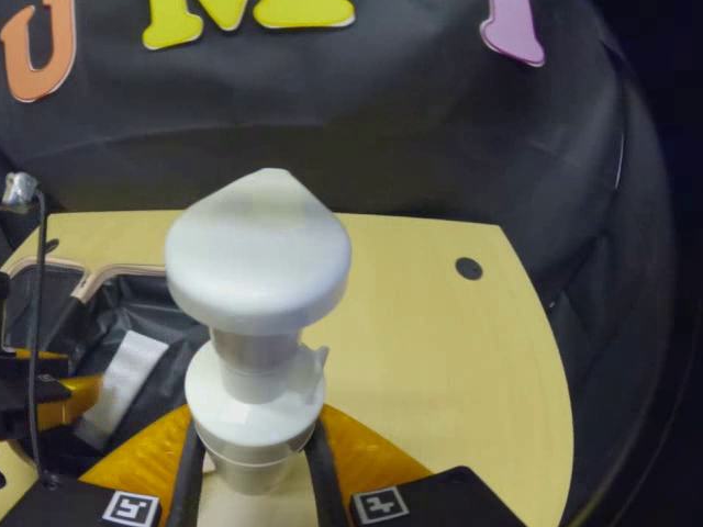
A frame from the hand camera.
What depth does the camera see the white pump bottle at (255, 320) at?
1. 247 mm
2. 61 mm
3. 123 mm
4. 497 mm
2
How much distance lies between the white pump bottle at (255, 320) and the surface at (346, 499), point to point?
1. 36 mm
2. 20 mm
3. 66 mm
3
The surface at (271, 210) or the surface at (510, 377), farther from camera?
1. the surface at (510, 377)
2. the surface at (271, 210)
1
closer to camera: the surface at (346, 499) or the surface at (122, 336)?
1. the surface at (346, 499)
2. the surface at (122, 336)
1
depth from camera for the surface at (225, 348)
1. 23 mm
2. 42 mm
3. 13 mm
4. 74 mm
4
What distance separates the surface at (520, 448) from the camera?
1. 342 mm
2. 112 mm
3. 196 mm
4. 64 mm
1
